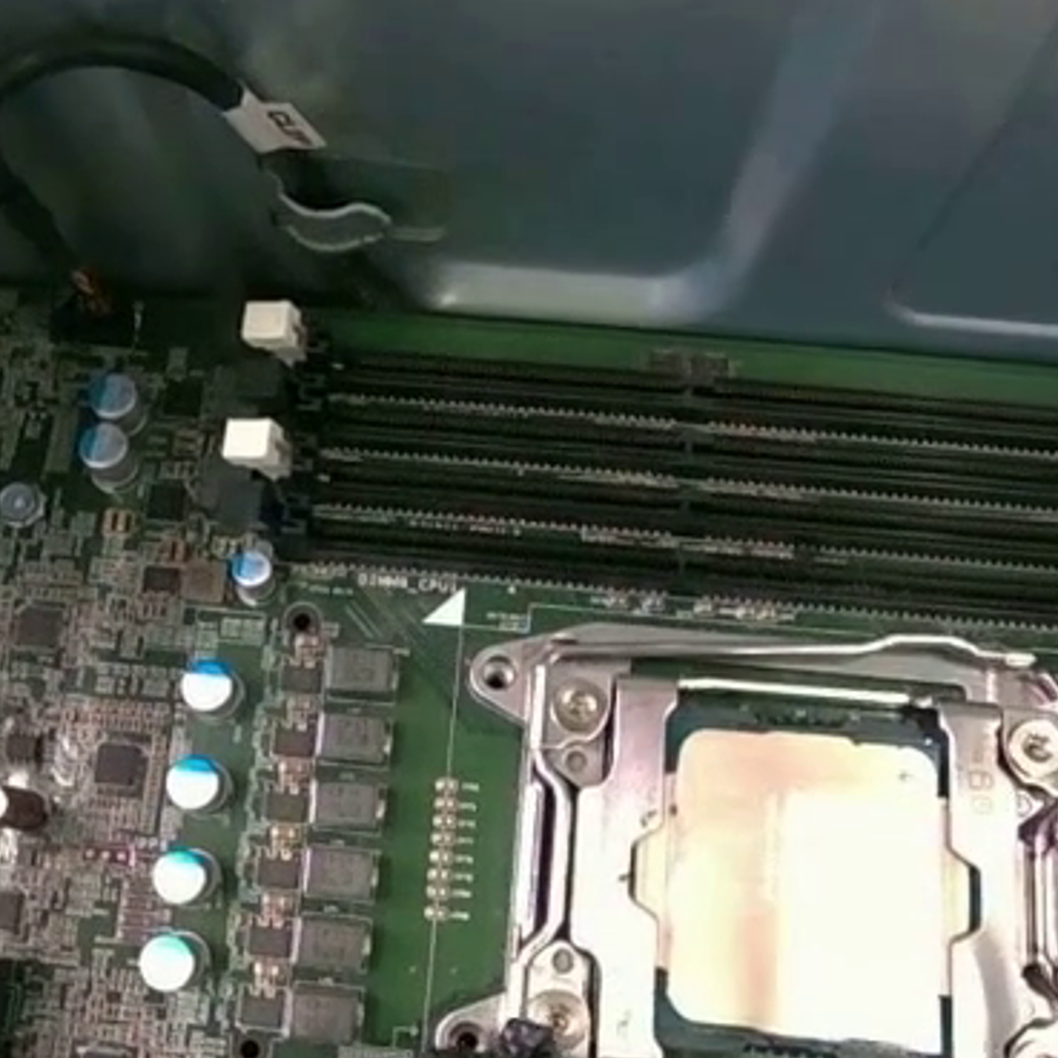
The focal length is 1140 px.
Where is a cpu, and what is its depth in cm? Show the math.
Location: (809, 890)
Edges: (632, 870), (946, 899)
Span in the image = √((946 - 632)² + (899 - 870)²) = 315 px
Real span ≈ 4.6 cm
Depth = focal length × real span / span in the image = 1140 × 4.6 / 315 = 16.6 cm
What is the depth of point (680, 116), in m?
0.152
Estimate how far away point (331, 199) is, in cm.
17.7
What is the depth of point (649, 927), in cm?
16.6
